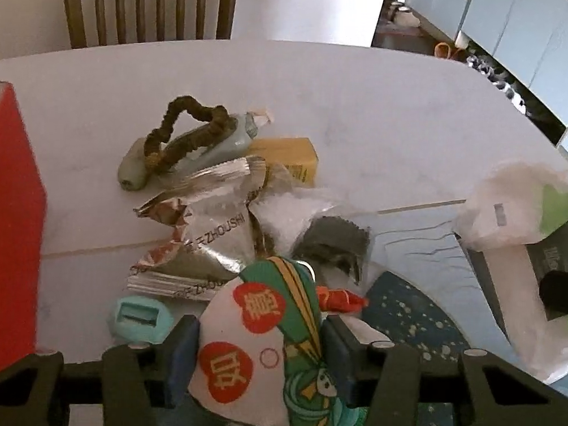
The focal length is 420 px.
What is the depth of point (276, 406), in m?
0.132
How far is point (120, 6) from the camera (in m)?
0.942
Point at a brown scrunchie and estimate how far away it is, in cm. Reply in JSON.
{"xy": [207, 136], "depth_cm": 29.5}
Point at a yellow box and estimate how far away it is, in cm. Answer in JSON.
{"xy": [294, 154], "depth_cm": 32.2}
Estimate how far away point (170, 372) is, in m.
0.102
